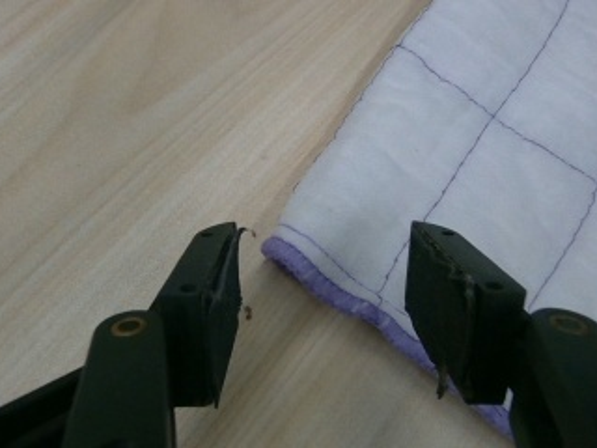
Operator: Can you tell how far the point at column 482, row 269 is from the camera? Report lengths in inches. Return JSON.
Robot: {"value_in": 3.0}
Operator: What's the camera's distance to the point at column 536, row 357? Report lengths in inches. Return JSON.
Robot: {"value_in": 2.5}
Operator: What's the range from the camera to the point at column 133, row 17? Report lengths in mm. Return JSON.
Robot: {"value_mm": 153}
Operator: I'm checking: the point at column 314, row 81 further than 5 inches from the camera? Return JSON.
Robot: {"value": true}
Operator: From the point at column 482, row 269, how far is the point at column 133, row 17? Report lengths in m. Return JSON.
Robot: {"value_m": 0.152}
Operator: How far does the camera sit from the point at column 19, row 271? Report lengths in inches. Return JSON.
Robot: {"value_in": 5.0}
